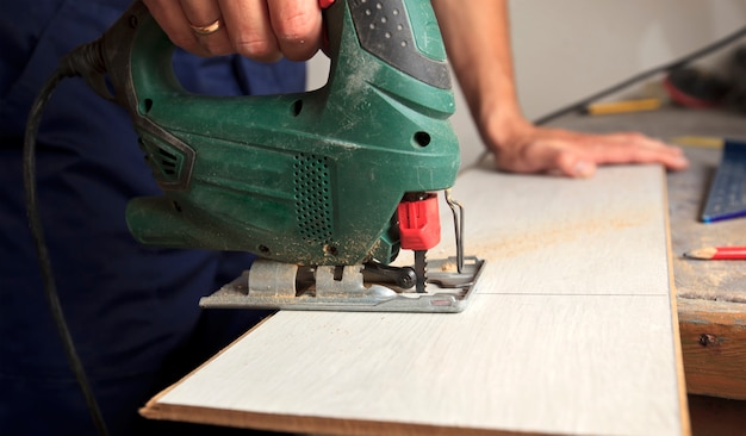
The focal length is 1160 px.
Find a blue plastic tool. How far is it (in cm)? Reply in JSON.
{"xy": [728, 185], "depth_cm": 116.0}
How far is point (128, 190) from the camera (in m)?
1.14
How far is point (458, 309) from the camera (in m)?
0.85
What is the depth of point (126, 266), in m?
1.12
